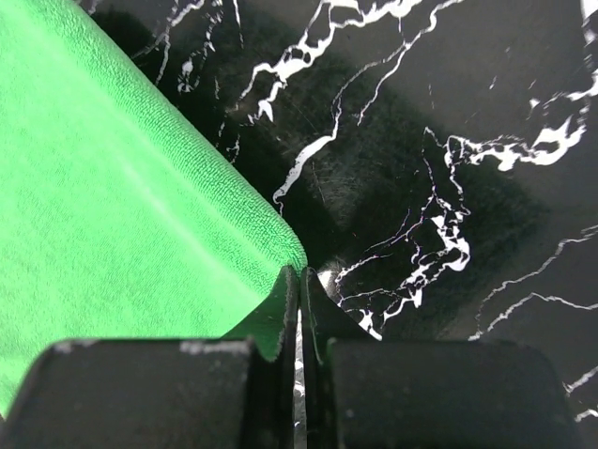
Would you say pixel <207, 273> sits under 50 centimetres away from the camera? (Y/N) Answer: Y
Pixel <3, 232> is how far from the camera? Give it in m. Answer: around 0.241 metres
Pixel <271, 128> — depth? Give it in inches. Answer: around 8.4 inches
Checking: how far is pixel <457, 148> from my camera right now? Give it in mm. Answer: around 192 millimetres
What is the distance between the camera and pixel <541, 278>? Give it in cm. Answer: around 18.5 centimetres
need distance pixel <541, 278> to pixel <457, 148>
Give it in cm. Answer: around 7.9 centimetres
